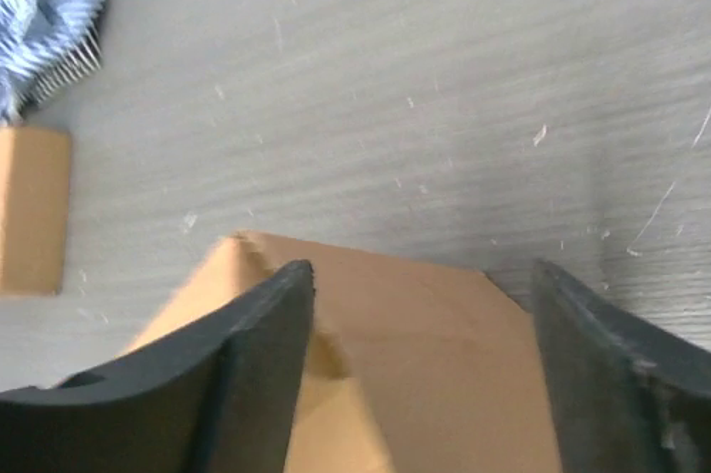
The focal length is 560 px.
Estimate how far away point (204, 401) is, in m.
0.080
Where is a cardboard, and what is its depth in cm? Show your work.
Location: (23, 163)
Edge pixels: (24, 127), (24, 294)
Span in the image = 294 - 127 = 167 px
Physical span ~ 18.1 cm
Distance = focal length * physical span / span in the image = 560 * 18.1 / 167 = 60.7 cm
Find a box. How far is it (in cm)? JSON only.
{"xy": [422, 436], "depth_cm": 17.6}
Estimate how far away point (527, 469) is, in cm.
20.3
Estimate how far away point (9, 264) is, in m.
0.584
